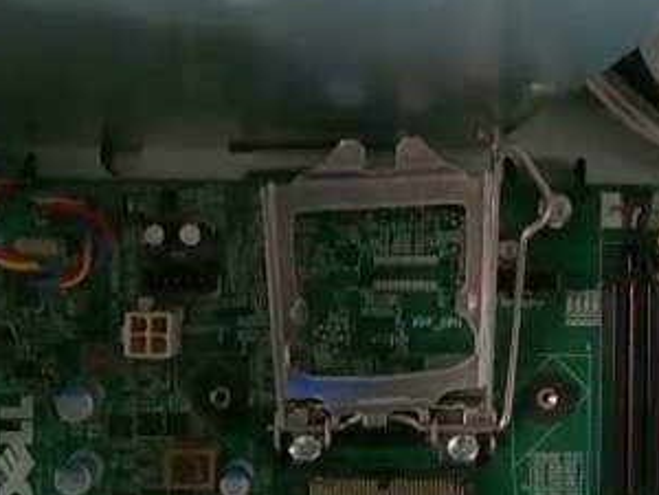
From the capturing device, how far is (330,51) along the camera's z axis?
0.11 metres

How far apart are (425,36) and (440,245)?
0.10m

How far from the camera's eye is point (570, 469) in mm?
200

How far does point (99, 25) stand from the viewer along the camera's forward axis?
0.10 m

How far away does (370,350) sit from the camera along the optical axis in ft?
0.66

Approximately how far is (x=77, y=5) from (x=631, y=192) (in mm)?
142

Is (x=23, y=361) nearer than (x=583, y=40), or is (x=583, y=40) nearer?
(x=583, y=40)

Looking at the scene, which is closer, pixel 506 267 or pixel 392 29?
pixel 392 29

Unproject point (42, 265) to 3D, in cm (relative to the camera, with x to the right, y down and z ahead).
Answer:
(-6.5, 0.4, 19.8)

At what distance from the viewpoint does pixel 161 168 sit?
0.692 feet

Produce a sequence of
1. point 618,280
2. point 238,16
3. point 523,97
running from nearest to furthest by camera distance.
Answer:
1. point 238,16
2. point 523,97
3. point 618,280

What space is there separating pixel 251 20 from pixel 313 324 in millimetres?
113

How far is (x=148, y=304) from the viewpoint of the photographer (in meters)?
0.20

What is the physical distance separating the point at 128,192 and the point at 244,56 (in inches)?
3.73

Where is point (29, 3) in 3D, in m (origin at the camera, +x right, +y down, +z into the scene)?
(-0.031, -0.025, 0.091)

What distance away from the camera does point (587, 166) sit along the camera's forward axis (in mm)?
211

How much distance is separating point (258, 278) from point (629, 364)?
87 millimetres

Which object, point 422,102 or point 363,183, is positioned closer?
point 422,102

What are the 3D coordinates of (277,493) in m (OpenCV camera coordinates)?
(-0.012, 0.056, 0.200)

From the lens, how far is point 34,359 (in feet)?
0.66

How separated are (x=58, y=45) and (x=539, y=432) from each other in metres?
0.14

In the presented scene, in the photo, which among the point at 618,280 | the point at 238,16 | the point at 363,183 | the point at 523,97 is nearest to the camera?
the point at 238,16

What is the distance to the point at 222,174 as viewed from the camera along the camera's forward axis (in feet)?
0.69
